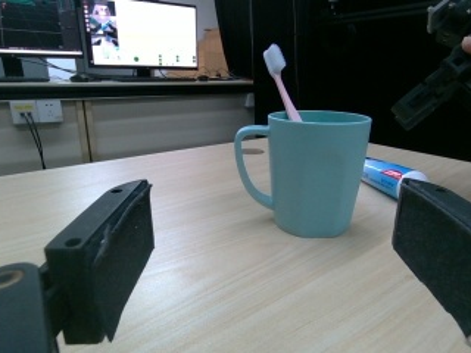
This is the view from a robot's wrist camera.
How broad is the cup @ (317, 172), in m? The cup @ (317, 172): about 0.106 m.
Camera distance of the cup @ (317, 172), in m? Somewhere near 0.253 m.
